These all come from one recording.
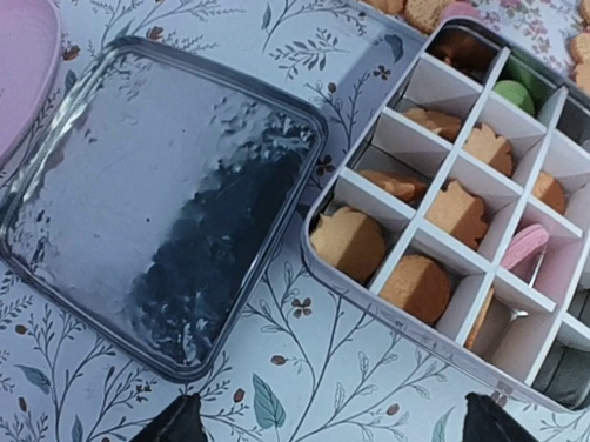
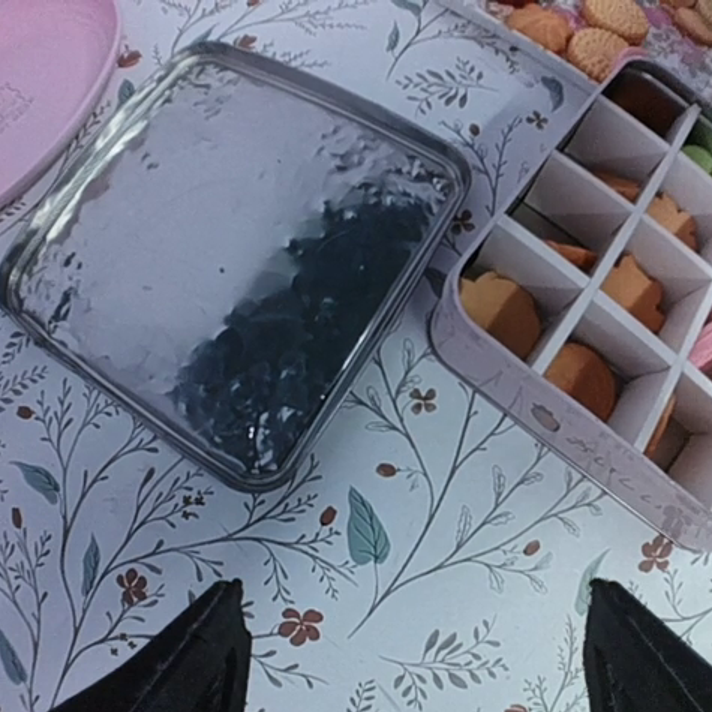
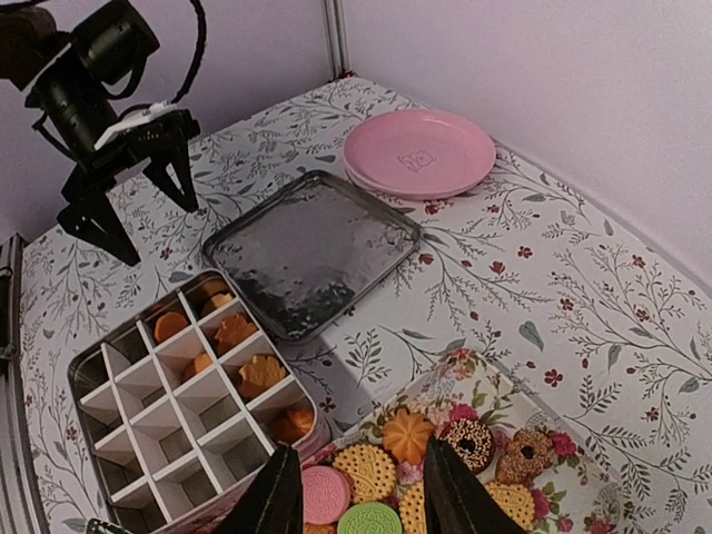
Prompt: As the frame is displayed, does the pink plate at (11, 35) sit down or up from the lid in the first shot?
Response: up

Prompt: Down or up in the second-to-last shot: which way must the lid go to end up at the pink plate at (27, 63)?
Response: up

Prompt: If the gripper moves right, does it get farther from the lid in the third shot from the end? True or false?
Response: true

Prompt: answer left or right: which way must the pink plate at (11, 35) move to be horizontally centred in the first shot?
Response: right

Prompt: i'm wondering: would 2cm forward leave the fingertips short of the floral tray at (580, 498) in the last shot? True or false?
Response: true

